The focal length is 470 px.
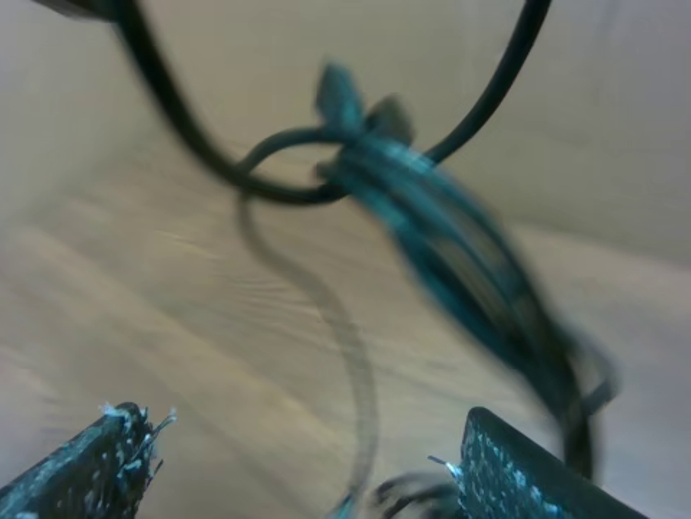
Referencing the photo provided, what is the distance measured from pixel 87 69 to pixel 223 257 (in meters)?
0.54

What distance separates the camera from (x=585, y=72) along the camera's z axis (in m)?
0.49

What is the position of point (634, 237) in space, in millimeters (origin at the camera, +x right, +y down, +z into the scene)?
(341, -26, 576)

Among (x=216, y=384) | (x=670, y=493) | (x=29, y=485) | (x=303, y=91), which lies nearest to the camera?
(x=29, y=485)

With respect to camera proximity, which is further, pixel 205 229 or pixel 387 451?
pixel 205 229

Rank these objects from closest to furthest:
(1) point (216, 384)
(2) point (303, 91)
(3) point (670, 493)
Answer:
(3) point (670, 493), (1) point (216, 384), (2) point (303, 91)

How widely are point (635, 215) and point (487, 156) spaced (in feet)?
0.60

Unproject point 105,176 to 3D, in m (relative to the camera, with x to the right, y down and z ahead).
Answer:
(-0.515, -0.178, 0.966)

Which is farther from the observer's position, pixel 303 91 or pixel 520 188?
pixel 303 91

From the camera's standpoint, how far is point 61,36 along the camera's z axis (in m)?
0.84

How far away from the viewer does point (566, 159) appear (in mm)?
564

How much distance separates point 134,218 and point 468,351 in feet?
2.06

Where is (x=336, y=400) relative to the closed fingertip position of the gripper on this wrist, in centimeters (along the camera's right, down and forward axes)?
(-0.4, 11.5, 40.4)

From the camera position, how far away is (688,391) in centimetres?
45.0

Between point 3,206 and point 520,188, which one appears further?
point 3,206

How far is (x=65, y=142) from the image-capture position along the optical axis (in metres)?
0.91

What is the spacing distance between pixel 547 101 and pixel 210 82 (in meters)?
0.62

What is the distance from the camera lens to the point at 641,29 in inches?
17.45

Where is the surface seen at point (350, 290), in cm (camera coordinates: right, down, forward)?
(0.5, 4.0, 60.9)

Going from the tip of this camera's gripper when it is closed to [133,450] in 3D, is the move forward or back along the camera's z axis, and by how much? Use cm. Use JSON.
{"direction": "back", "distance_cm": 1.7}

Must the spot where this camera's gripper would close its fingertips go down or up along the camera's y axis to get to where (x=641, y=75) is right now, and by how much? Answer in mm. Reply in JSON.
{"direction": "up", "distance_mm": 211}

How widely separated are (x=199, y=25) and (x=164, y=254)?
1.350ft

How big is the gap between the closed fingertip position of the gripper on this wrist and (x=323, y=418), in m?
0.41

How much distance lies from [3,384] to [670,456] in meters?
0.76

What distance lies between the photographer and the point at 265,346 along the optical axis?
0.56m

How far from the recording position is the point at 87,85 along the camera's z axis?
905 mm

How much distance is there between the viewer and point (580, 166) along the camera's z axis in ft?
1.84
